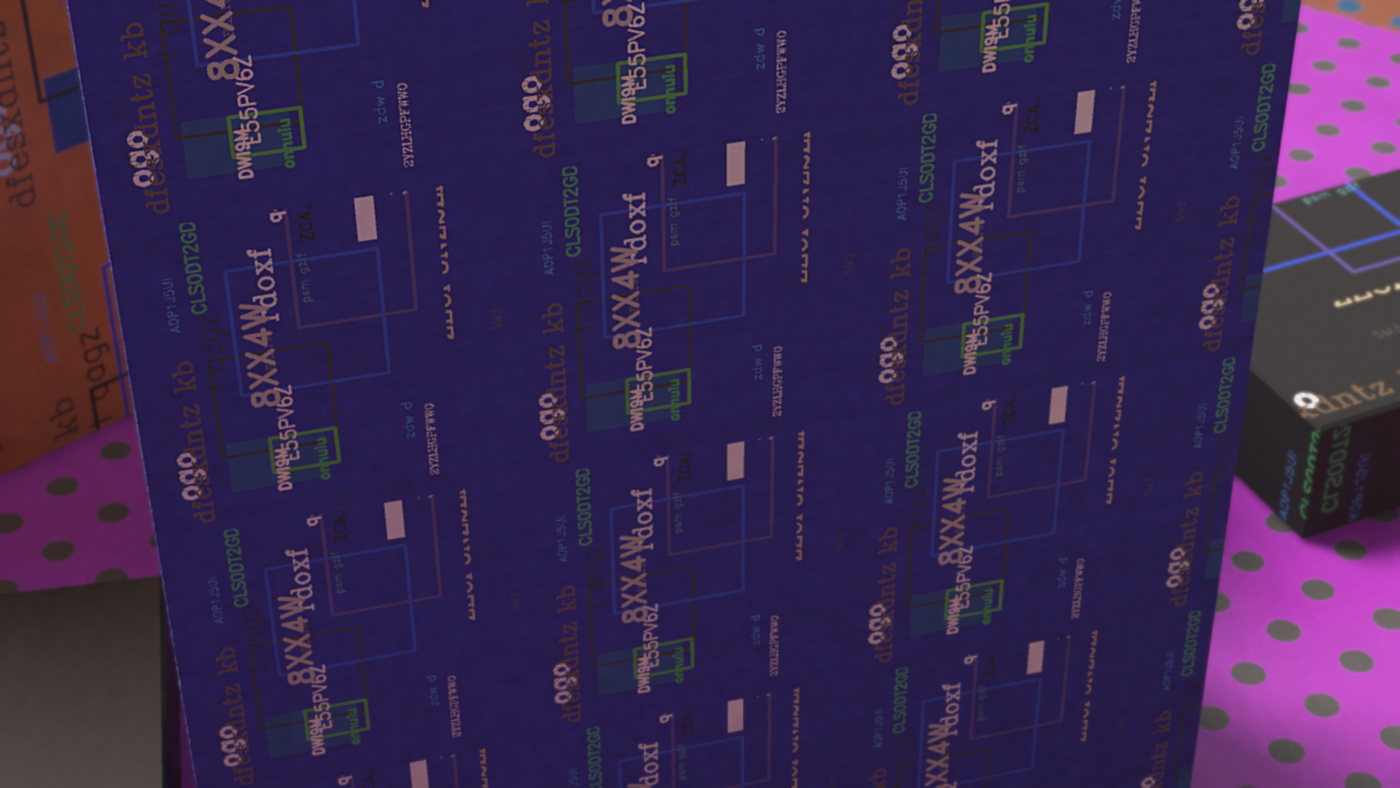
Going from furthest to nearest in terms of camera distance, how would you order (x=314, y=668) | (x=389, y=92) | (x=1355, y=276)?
(x=1355, y=276) > (x=314, y=668) > (x=389, y=92)

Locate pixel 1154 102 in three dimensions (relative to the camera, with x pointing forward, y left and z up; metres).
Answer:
(0.374, -0.065, 0.041)

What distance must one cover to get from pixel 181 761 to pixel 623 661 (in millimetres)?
119

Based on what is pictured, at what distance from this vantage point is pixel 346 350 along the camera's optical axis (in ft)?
1.18

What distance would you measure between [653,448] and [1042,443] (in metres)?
0.06

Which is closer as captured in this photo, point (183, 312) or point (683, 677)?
point (183, 312)

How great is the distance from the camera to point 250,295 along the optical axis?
352mm

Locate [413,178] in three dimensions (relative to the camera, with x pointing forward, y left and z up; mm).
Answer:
(348, 38, 29)

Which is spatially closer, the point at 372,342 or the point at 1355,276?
the point at 372,342

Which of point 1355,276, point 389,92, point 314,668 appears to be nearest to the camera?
point 389,92

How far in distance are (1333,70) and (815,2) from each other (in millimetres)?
381

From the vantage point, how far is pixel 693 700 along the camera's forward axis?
0.42 meters

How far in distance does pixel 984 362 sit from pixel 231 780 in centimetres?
13.1

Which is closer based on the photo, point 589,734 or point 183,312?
point 183,312

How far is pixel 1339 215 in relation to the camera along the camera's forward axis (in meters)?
0.58

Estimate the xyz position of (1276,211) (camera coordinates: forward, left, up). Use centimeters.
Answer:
(58.5, -12.8, 4.1)

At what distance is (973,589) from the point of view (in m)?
0.42

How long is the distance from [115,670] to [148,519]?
0.08 m

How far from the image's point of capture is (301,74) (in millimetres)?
335

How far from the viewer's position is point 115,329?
561mm

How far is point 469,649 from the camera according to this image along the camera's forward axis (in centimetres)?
39.8

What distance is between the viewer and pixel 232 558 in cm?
37.6

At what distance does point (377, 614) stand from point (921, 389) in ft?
0.29
